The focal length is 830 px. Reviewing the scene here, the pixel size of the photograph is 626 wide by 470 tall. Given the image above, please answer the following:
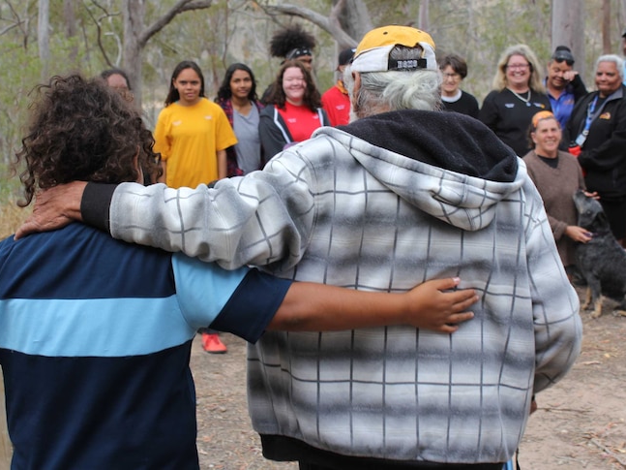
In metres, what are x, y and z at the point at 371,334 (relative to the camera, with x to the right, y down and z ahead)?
(0.13, 0.23, 1.91)

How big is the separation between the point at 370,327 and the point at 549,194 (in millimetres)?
4781

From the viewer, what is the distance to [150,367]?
1.76 m

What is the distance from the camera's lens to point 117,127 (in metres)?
1.80

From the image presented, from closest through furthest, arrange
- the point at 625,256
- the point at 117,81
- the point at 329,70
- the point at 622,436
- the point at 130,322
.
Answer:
the point at 130,322 → the point at 622,436 → the point at 117,81 → the point at 625,256 → the point at 329,70

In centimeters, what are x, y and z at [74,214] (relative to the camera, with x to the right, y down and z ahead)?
(-50, -4, 173)

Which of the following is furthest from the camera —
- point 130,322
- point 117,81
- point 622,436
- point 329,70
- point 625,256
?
point 329,70

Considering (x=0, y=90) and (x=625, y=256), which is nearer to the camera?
(x=625, y=256)

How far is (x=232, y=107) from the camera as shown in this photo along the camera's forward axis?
6355mm

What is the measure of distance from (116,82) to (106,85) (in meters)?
3.65

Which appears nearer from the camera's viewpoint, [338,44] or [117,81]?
[117,81]

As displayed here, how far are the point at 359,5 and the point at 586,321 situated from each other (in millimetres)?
14040

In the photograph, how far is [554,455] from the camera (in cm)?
401

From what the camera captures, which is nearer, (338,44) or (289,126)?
(289,126)

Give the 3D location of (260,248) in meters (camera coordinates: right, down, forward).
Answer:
(-0.11, 0.03, 1.74)

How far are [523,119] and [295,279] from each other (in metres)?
5.25

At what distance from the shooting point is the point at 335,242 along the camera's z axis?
185cm

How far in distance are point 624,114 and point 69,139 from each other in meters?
5.82

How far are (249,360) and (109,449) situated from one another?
18.1 inches

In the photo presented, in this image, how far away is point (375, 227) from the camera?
1859 mm

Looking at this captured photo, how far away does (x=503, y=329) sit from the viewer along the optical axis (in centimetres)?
197

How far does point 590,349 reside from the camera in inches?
225

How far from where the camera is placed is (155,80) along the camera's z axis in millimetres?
35557
